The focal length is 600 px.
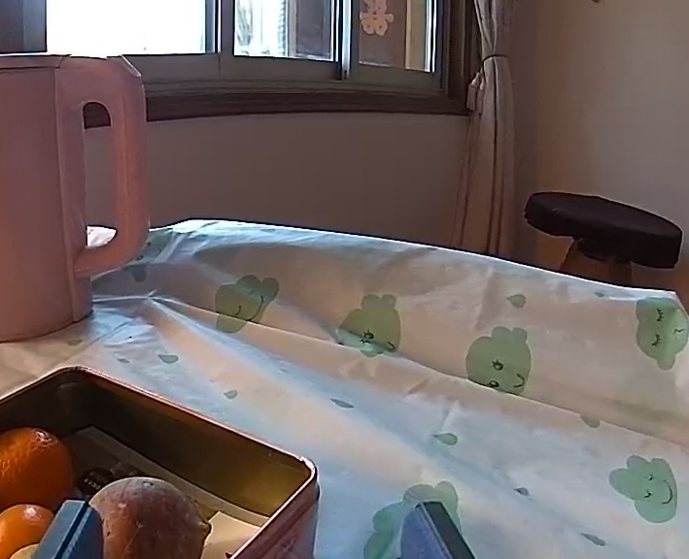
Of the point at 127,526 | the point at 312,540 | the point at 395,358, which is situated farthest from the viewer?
the point at 395,358

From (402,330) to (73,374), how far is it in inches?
8.77

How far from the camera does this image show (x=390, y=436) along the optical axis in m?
0.31

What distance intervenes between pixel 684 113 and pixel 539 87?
639 mm

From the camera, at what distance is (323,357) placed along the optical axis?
38.9cm

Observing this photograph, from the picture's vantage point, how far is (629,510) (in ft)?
0.89

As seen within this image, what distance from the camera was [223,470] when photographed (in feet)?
0.80

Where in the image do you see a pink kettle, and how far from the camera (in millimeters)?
[28,193], 380 millimeters

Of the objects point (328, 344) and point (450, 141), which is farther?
point (450, 141)

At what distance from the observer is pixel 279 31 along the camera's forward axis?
1.67 meters

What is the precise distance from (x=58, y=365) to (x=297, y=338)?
0.539 ft

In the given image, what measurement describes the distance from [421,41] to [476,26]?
0.779 feet

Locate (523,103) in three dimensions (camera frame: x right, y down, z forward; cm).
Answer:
(79.4, -77.7, 246.0)

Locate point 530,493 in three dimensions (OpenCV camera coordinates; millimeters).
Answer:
(99, 107, 285)

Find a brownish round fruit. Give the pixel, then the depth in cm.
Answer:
(147, 540), 18.0 cm

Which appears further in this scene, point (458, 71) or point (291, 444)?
point (458, 71)

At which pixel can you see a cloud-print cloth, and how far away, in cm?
[581, 464], 31.1 cm

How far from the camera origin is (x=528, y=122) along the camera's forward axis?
8.091ft

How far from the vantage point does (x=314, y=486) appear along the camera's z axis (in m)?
0.21

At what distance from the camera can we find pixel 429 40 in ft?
7.24
